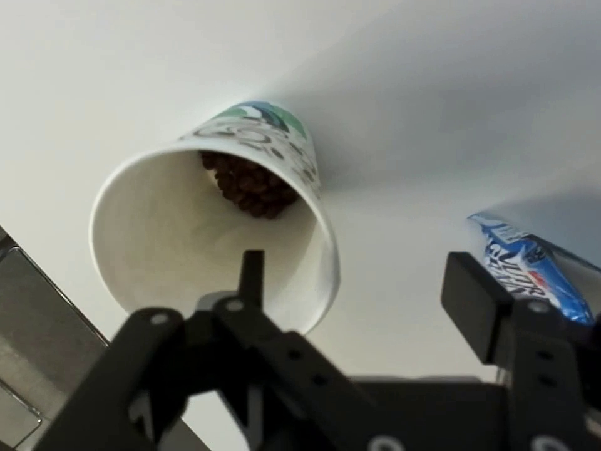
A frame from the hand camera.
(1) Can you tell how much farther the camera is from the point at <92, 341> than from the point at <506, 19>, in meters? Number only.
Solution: 1.212
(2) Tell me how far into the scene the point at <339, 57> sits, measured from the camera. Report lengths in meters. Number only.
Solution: 0.237
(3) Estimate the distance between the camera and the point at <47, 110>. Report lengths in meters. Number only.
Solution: 0.265
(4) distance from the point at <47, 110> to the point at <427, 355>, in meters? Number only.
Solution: 0.294
